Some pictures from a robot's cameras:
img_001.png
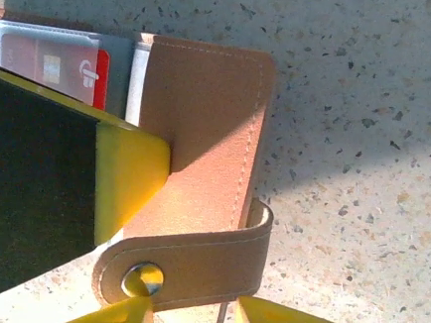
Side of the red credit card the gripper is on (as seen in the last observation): right
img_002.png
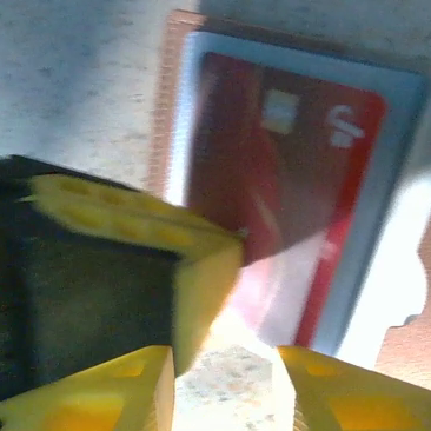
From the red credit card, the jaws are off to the left as seen in the photo.
